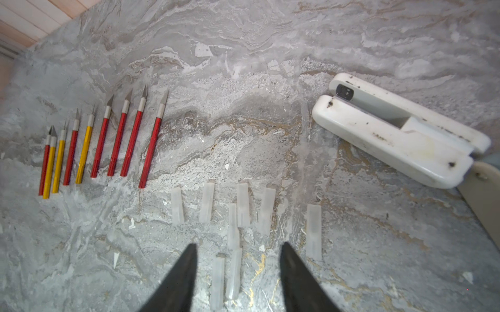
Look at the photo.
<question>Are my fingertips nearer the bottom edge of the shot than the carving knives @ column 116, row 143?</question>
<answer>yes</answer>
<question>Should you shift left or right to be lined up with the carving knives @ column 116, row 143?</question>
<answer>left</answer>
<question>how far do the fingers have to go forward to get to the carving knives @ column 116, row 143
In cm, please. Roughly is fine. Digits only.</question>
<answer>20</answer>
